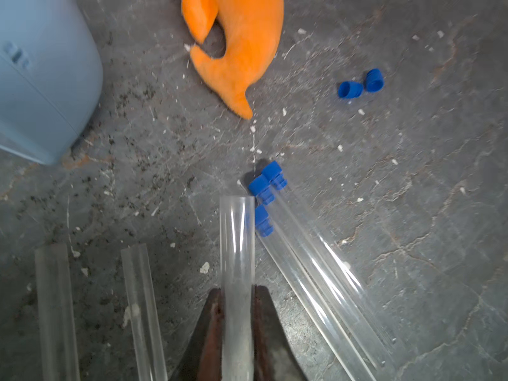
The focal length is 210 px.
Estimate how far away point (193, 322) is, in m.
0.142
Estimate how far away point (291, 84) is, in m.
0.212
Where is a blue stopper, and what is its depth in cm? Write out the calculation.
Pixel: (259, 185)
Edge pixels: (254, 180), (271, 201)
Apparent size = sqrt((271 - 254)^2 + (201 - 180)^2) = 27 px
Physical size: about 2.0 cm
Distance = focal length * physical size / apparent size = 210 * 2.0 / 27 = 15.6 cm
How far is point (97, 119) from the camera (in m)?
0.166
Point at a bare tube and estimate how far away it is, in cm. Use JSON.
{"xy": [136, 267], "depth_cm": 14.4}
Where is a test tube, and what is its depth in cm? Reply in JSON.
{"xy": [53, 287], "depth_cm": 12.9}
